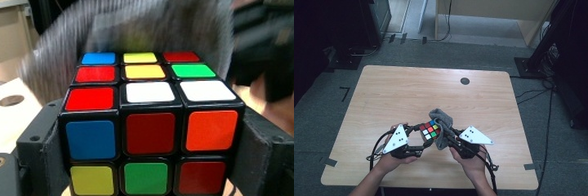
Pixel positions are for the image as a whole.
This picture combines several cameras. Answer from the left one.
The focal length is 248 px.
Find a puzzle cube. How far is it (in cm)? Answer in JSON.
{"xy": [149, 140], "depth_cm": 8.2}
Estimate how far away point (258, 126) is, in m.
0.076
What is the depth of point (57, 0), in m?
1.429
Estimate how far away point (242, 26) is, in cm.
16.3
